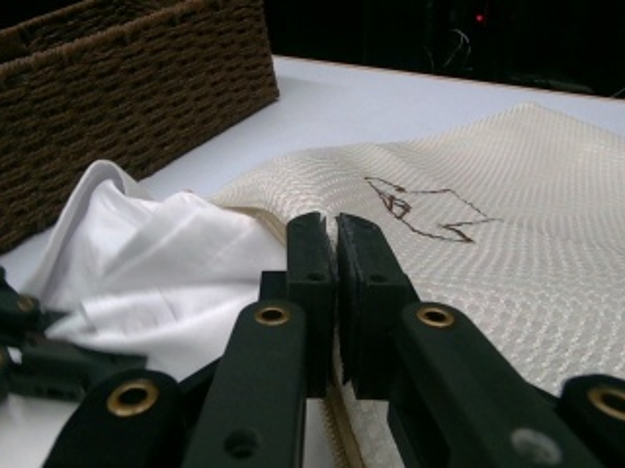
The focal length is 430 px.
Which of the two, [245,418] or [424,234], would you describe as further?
[424,234]

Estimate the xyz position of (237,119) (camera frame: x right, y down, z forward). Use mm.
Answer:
(-79, -119, 439)

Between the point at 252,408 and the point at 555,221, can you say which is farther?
the point at 555,221

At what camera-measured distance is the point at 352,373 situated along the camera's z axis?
0.279 ft

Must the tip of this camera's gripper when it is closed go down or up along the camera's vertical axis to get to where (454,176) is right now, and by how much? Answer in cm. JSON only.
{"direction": "up", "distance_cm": 4.7}

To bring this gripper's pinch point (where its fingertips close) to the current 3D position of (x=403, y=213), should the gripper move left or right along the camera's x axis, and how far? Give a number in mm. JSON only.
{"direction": "right", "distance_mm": 53}

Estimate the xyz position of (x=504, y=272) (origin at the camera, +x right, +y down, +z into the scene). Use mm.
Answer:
(100, 20, 225)

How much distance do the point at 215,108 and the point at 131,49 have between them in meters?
0.096

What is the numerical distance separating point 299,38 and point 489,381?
1.816 meters

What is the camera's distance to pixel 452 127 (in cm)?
37.9

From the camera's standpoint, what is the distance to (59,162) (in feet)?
1.053

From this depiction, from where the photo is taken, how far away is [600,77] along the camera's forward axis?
1.592 m

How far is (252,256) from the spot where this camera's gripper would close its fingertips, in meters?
0.073

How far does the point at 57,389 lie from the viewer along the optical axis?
14.3 centimetres

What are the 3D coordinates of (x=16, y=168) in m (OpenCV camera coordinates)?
(-0.220, -0.049, 0.303)

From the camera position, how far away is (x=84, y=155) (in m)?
0.332

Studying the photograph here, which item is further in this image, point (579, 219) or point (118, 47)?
point (118, 47)

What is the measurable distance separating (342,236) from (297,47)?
177.9 cm

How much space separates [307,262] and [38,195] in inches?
12.44

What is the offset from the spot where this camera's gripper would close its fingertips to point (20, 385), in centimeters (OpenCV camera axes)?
(-10.1, 4.4, 2.3)

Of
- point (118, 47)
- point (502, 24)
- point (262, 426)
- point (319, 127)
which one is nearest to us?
point (262, 426)

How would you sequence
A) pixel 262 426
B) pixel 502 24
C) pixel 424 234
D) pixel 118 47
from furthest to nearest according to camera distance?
pixel 502 24 → pixel 118 47 → pixel 424 234 → pixel 262 426

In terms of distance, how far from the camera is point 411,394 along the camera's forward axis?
7.1 centimetres

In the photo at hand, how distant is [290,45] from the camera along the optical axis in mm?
1713

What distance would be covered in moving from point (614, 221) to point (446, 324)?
24.0cm

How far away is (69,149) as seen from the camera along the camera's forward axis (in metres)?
0.323
